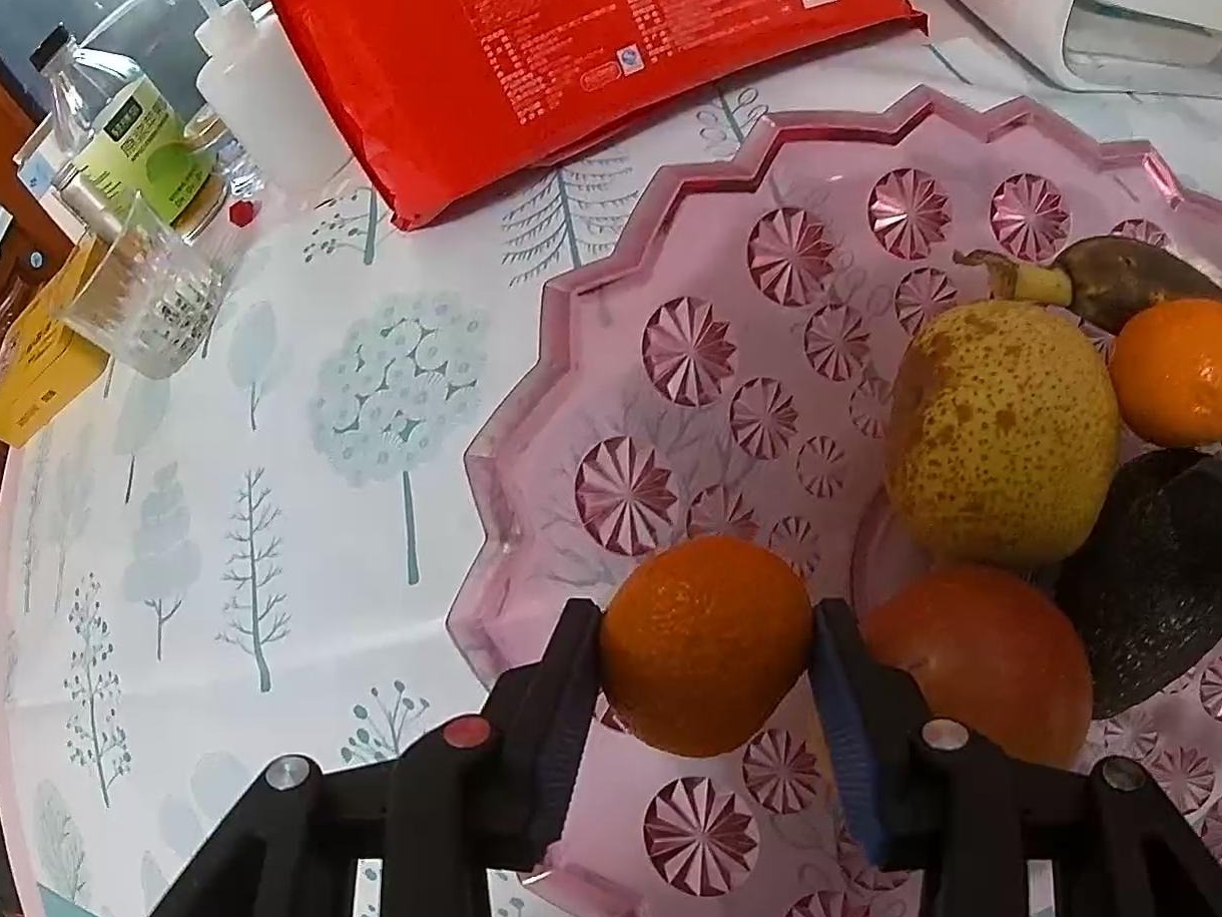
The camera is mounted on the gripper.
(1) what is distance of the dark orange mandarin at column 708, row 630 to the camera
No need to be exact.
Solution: Approximately 0.10m
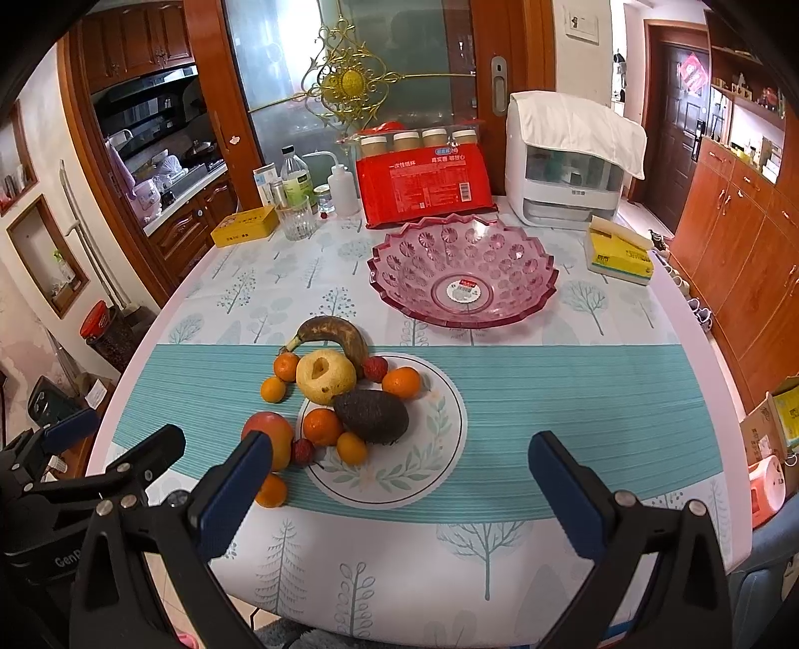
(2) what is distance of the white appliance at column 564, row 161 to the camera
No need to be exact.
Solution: Approximately 0.46m
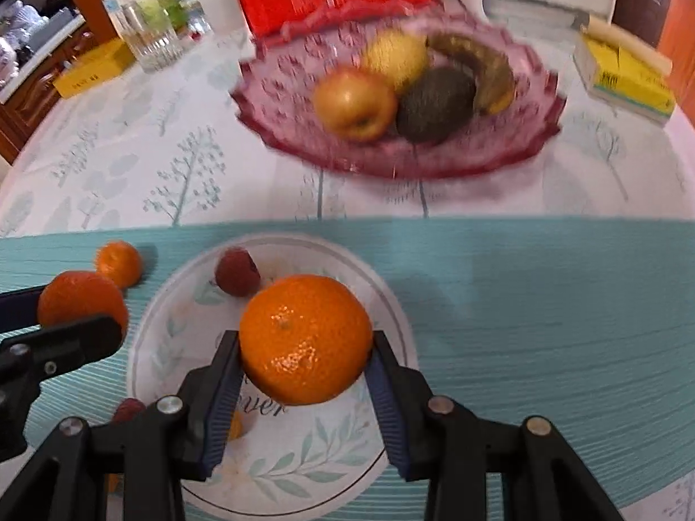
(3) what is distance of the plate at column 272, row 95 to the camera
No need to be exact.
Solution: Approximately 0.28m
